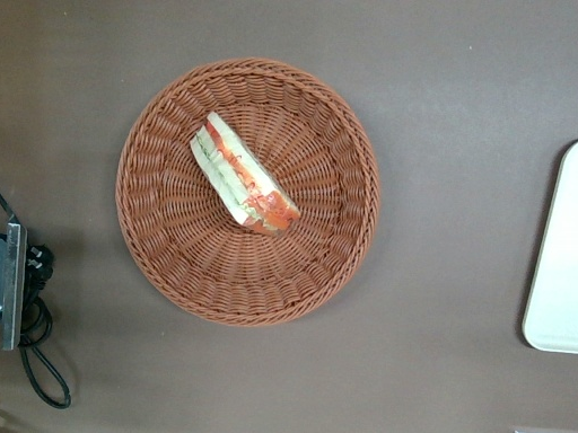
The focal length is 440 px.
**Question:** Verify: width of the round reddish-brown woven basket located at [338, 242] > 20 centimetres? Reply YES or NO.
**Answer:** YES

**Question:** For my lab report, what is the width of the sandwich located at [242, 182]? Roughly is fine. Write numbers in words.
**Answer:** Five centimetres

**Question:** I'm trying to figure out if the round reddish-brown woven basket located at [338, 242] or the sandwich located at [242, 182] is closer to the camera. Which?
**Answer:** The sandwich

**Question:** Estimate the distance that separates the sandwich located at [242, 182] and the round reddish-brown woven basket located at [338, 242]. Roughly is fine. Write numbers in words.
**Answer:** Fifteen centimetres

